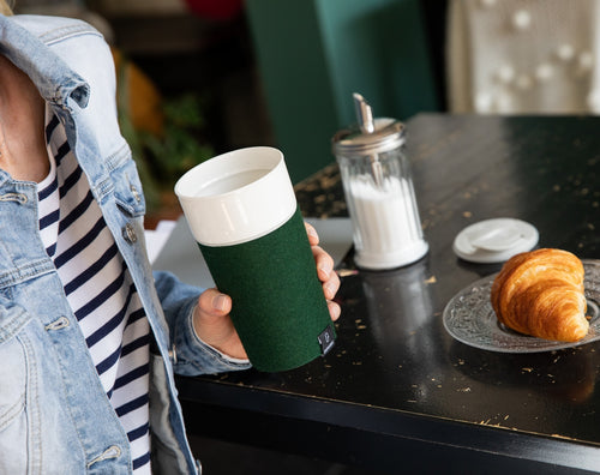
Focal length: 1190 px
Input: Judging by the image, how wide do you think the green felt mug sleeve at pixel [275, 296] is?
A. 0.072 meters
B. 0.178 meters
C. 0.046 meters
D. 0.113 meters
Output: A
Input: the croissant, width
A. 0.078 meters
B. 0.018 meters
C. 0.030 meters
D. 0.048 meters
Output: A
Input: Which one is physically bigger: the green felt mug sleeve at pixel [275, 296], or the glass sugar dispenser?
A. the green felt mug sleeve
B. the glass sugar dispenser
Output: B
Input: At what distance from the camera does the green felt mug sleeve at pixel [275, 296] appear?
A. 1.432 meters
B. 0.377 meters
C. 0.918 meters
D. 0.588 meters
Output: C
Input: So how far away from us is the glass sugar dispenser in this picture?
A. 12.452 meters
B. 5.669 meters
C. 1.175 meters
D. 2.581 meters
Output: C
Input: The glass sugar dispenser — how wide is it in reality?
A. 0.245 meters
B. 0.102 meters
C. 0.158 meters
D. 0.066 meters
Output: D
